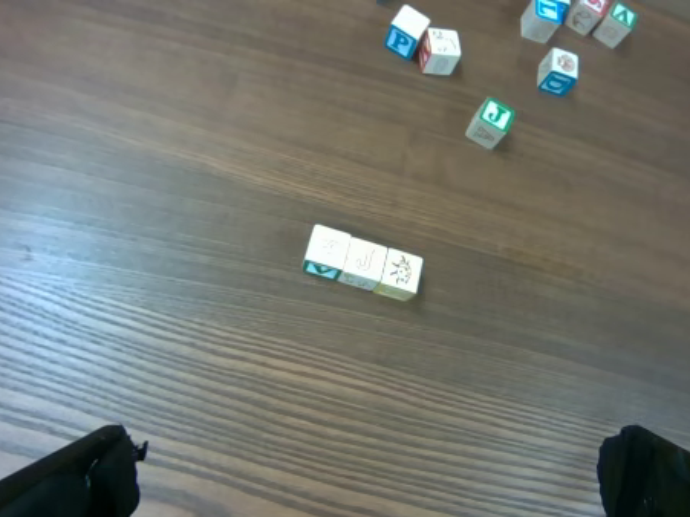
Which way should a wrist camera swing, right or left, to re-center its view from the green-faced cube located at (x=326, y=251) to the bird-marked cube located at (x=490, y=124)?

right

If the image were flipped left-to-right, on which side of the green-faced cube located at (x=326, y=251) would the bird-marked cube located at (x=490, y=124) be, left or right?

left

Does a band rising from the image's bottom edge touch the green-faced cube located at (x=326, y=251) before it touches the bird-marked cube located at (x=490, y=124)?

yes

